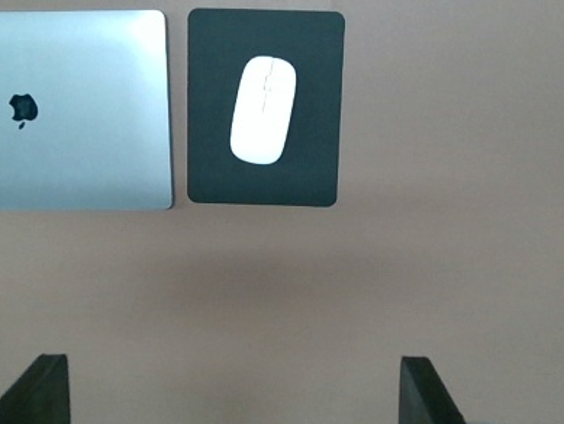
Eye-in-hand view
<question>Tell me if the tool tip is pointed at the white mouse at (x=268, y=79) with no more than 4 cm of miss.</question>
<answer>No.</answer>
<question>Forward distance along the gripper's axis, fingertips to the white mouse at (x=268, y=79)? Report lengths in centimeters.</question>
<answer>Approx. 43.5 cm.</answer>
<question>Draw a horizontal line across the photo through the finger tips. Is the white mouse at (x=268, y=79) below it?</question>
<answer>No.</answer>
